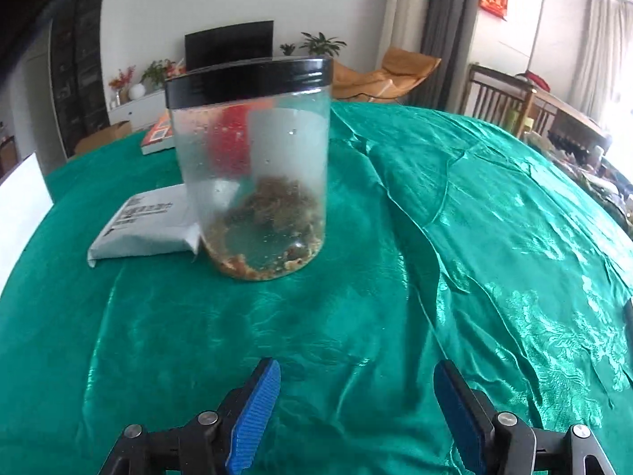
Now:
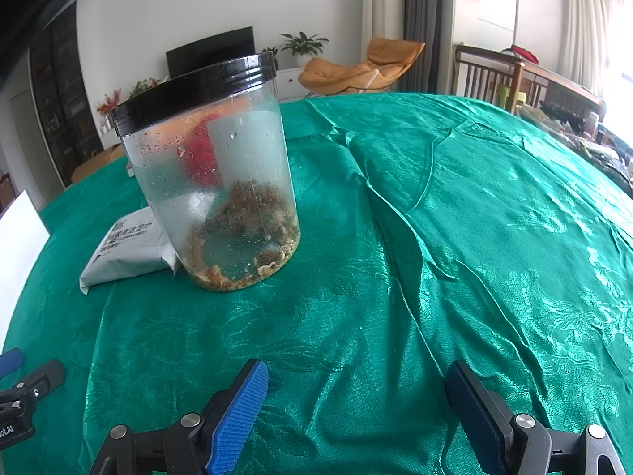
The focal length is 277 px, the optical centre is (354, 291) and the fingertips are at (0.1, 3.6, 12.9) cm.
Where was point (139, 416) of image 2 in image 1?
[152, 399]
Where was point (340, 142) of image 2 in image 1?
[360, 150]
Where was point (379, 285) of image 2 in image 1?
[399, 290]
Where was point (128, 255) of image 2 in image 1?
[147, 233]
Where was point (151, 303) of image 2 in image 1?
[168, 284]
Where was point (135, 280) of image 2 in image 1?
[150, 259]
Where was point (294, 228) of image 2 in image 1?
[321, 228]
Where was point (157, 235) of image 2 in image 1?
[179, 216]
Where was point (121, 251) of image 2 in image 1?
[138, 227]
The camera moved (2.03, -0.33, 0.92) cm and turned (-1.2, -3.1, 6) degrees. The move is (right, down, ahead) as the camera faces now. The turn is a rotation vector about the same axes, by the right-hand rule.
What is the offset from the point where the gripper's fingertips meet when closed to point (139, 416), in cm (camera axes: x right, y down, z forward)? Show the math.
Same point in image 1: (152, 399)
Lens distortion: too large to triangulate
Depth ≈ 9.5 cm
Right of the camera ≈ -10.7 cm
Down from the camera ≈ 6.2 cm
From the fingertips = (right, down, depth) - fingertips = (-10.7, 6.2, 9.5) - (0.1, 3.6, 12.9) = (-10.8, 2.6, -3.4) cm
Between the fingers? no
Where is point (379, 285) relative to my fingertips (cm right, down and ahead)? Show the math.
Same point in image 1: (399, 290)
Lens distortion: small
Without the rotation = (399, 290) rotated by (1.2, 3.1, -6) degrees = (414, 279)
Shift in x = 414 - 379 = 35 px
Pixels from centre = 414 - 354 = 60 px
Depth = (focal length × move right - pixels from centre × move ahead) / shift = (277 × 2.03 - 60 × 0.92) / 35 = (562.31 - 55.2) / 35 = 507.11 / 35 = 14.5 cm
Right of the camera = (x - centre x) × depth / focal length = (379 - 354) × 14.5 / 277 = 1.3 cm
Down from the camera = (y - centre y) × depth / focal length = (285 - 291) × 14.5 / 277 = -0.3 cm
From the fingertips = (right, down, depth) - fingertips = (1.3, -0.3, 14.5) - (0.1, 3.6, 12.9) = (1.2, -3.9, 1.6) cm
Between the fingers? no
